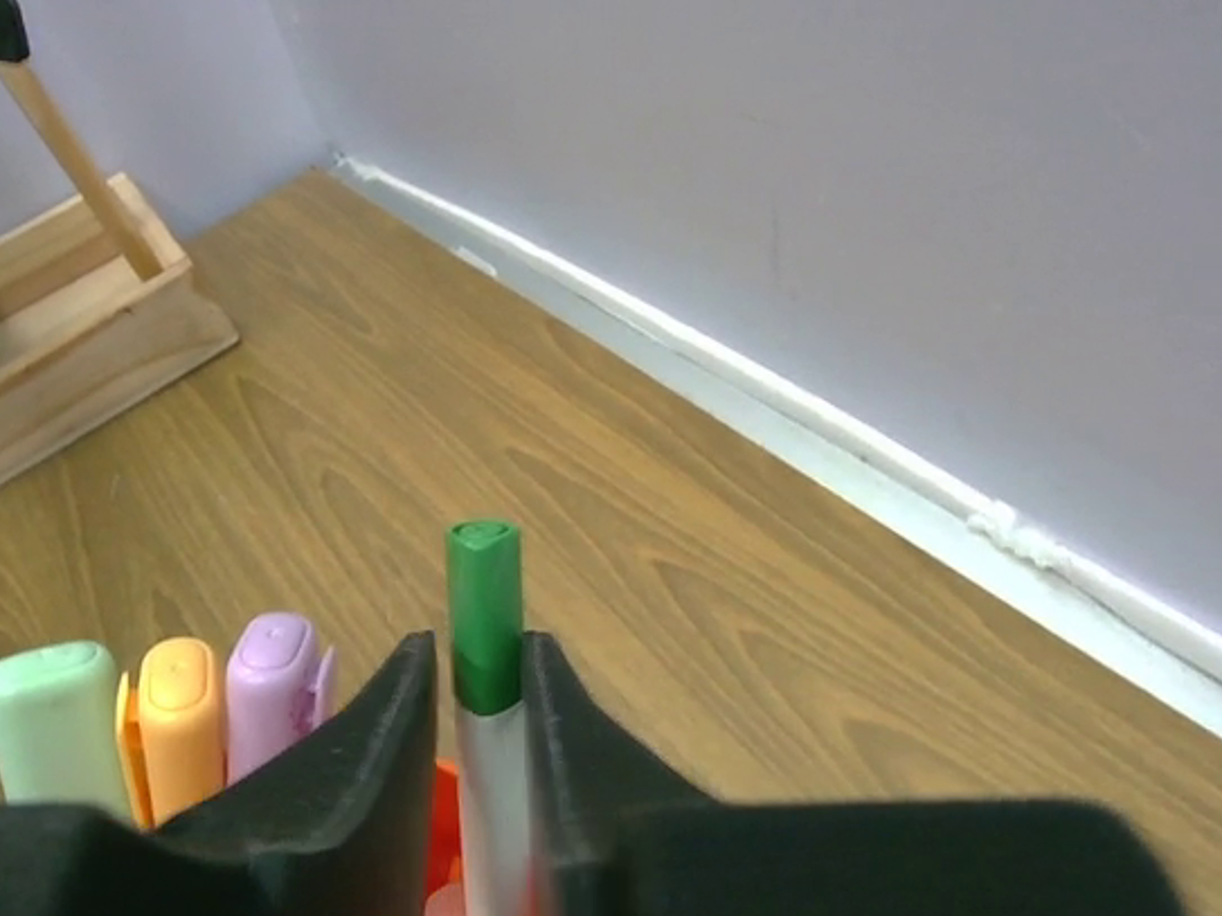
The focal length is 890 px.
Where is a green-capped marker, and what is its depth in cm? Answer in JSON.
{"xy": [487, 554], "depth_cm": 13.3}
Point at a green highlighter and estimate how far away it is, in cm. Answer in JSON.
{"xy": [46, 698], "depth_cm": 16.5}
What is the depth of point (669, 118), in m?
0.343
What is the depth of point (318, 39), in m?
0.622
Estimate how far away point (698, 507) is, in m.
0.337
